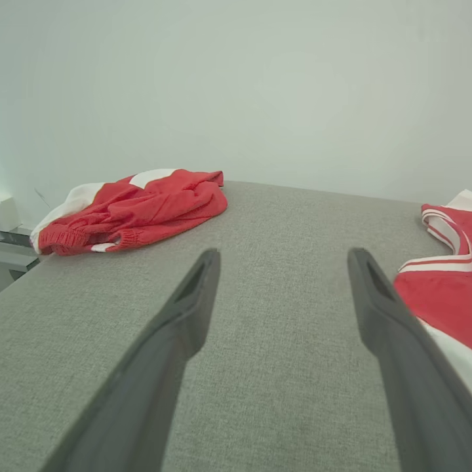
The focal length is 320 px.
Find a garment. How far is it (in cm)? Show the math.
Pixel: (118, 215)
Edge pixels: (32, 232), (221, 192)
Size in the image = √((221 - 32)² + (232 - 192)²) = 193 px
True size ≈ 20.5 cm
Distance from the camera = focal length · true size / size in the image = 320 · 20.5 / 193 = 34.0 cm
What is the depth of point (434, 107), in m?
0.57
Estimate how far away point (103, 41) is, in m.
0.60
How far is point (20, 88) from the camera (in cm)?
66.5
